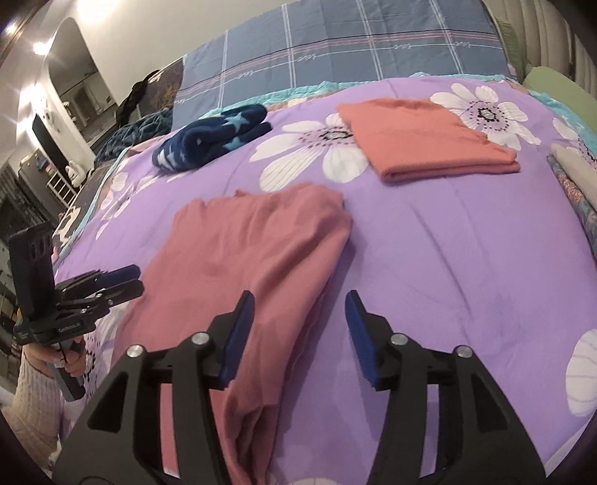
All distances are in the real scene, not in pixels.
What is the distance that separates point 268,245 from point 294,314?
0.070 metres

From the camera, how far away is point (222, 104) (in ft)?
2.581

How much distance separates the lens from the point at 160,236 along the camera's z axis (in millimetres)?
277

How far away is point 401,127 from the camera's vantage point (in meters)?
0.256

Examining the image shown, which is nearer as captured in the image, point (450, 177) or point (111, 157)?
point (450, 177)

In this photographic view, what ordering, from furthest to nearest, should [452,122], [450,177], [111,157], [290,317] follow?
[111,157] → [452,122] → [450,177] → [290,317]

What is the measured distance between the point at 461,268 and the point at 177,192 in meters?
0.389

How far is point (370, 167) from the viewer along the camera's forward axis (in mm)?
222

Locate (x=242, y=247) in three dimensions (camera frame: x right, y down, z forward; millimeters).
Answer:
(-52, 10, 204)

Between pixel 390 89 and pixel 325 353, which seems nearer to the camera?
pixel 325 353

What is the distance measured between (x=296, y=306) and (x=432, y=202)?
5.37 inches

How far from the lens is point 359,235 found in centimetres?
17.2

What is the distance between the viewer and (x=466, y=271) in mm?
120

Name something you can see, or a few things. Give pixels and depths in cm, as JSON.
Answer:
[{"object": "folded salmon cloth", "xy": [429, 138], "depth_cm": 22.5}]

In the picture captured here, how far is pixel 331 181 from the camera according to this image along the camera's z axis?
221mm

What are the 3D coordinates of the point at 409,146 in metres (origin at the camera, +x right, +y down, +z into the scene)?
(0.118, -0.097, 0.211)

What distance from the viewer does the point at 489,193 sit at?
15.3 centimetres

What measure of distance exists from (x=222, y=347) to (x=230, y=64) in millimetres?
1076
